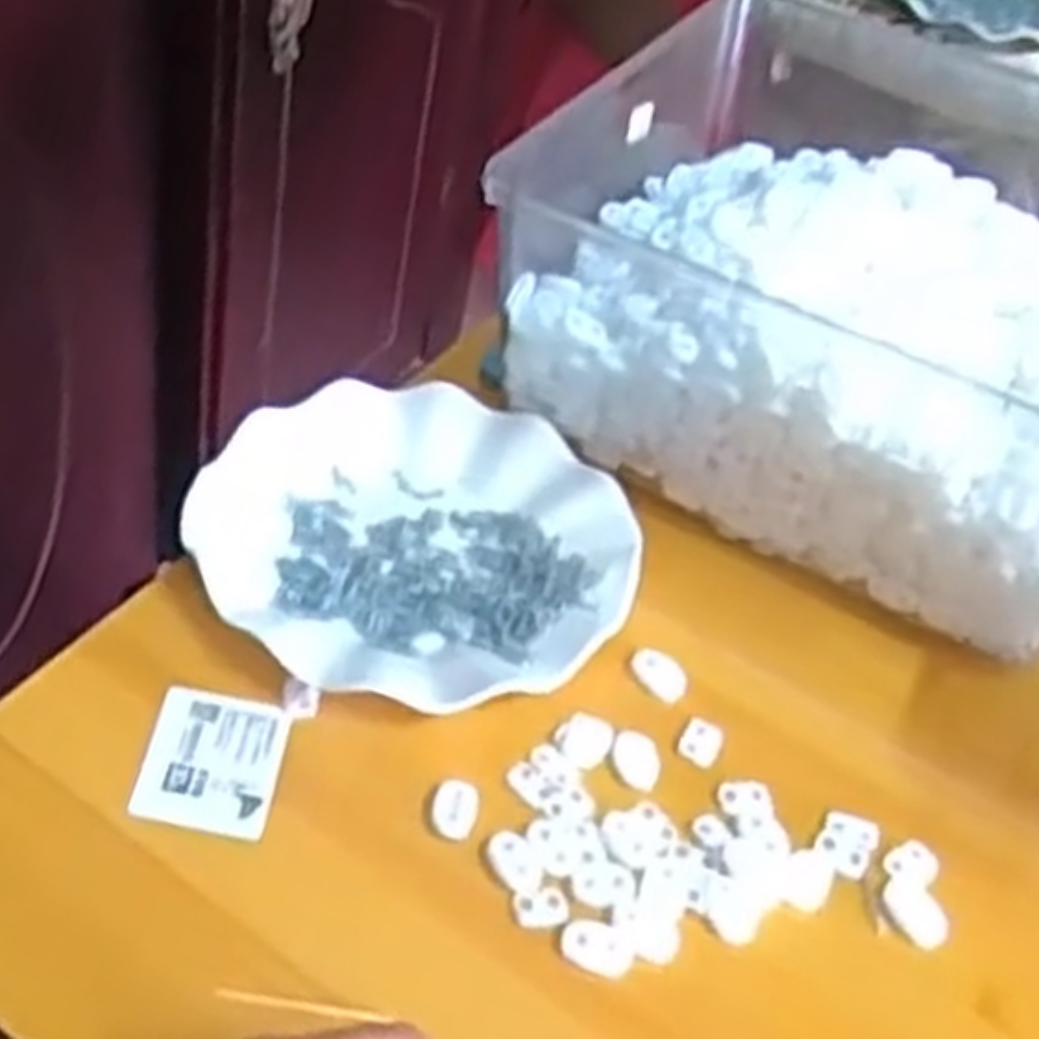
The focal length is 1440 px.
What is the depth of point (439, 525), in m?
0.614
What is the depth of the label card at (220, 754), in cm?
54.2
